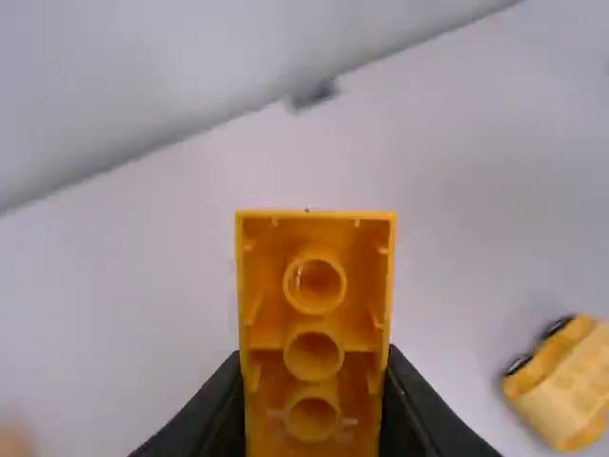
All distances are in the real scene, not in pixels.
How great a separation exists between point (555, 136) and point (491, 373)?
0.278 meters

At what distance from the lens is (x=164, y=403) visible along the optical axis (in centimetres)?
27.0

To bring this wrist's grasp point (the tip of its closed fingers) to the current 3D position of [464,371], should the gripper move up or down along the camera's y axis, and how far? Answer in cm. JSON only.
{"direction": "down", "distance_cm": 7.2}

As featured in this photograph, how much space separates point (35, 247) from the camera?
334mm

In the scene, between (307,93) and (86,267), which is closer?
(86,267)

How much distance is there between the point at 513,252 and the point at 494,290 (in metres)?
0.045

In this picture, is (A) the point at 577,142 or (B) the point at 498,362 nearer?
(B) the point at 498,362

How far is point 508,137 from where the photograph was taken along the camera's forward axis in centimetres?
40.4

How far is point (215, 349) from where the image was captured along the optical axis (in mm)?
290

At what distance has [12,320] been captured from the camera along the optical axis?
300 millimetres

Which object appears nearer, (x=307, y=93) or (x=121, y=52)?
(x=121, y=52)

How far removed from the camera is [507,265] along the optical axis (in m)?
0.327

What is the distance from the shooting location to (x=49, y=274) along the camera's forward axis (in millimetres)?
320

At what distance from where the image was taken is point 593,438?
234 mm

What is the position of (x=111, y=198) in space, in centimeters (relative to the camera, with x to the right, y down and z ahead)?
(-19.7, -3.3, 36.2)

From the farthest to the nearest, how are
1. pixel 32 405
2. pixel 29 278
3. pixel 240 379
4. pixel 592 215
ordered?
pixel 592 215
pixel 29 278
pixel 32 405
pixel 240 379

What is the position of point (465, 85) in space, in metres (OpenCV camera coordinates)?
(0.185, -0.178, 0.447)

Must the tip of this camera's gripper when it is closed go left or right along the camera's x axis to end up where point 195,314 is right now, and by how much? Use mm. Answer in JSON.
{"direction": "left", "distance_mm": 96}

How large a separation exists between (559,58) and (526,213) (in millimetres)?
262

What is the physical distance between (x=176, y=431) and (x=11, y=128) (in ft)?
1.259

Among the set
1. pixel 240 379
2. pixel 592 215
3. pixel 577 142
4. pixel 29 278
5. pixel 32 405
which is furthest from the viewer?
pixel 577 142

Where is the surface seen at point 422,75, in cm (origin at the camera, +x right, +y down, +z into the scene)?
(13.6, -19.3, 45.5)

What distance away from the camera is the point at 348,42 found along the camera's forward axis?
17.66 inches

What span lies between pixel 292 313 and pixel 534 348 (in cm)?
28.3

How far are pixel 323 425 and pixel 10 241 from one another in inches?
14.91

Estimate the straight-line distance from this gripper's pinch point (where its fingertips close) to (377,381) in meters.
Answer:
0.020

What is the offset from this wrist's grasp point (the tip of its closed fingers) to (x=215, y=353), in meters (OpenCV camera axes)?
(-0.076, 0.060, 0.193)
